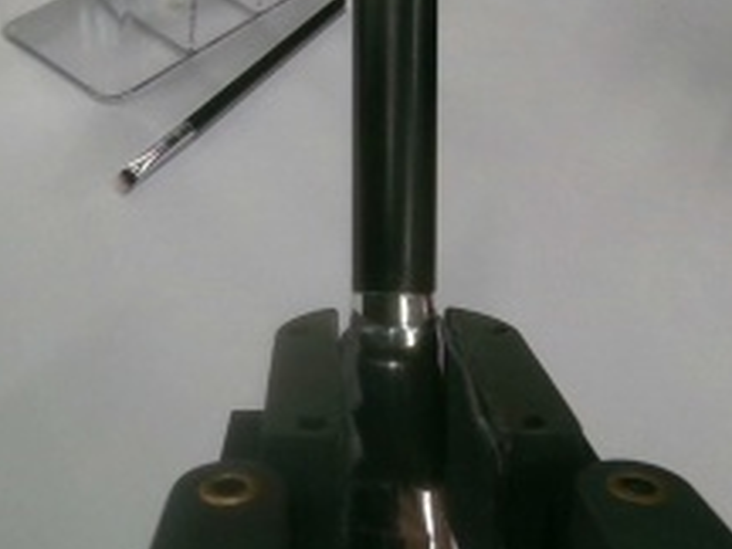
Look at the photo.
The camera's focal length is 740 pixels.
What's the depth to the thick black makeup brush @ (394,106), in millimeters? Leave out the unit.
86

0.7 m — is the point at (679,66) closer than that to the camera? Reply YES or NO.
YES

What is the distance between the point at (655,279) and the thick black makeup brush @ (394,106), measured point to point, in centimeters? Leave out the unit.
21.4

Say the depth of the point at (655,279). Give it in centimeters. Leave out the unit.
27.3

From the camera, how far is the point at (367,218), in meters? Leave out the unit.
0.086

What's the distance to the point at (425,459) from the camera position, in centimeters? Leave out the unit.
8.7

